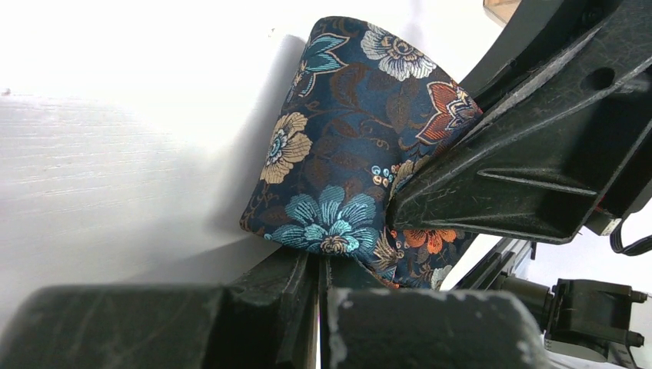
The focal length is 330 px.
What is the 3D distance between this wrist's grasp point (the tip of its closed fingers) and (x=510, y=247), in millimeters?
470

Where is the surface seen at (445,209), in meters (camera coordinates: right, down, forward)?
(0.040, 0.007, 0.117)

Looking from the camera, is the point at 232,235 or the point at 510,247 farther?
the point at 510,247

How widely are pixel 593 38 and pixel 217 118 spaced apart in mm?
129

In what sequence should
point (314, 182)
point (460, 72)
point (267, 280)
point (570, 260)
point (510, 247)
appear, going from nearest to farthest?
1. point (267, 280)
2. point (314, 182)
3. point (460, 72)
4. point (510, 247)
5. point (570, 260)

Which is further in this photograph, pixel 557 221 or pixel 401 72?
pixel 557 221

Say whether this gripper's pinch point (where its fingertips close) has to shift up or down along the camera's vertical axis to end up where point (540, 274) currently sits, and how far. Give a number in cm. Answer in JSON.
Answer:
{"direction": "down", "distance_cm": 16.4}

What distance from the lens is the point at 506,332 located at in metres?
0.03

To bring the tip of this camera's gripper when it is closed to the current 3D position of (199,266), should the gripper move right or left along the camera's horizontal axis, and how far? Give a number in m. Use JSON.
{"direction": "left", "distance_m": 0.040}

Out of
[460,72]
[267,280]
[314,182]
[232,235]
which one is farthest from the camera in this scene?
[460,72]

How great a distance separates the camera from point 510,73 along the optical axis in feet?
0.44

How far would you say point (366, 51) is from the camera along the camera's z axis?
0.352ft

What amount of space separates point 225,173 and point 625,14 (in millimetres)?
141

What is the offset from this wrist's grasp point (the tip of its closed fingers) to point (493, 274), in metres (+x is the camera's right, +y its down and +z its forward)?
(0.220, 0.097, 0.288)

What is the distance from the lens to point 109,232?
3.58 inches

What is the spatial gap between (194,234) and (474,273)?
14.19 inches

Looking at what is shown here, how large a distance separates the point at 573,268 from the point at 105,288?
0.82 m

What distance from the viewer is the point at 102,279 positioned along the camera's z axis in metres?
0.09

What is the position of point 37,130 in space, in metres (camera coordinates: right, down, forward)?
(-0.068, -0.014, 0.077)

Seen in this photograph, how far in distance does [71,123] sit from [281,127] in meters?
0.06

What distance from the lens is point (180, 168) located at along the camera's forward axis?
0.341 feet

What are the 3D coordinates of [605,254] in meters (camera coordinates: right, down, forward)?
(0.522, 0.126, 0.626)

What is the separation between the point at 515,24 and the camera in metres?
0.14

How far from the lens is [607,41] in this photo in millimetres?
107

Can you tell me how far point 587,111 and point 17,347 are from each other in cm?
15.3

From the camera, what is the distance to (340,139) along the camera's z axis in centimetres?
10.3

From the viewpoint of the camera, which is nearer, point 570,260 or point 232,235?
point 232,235
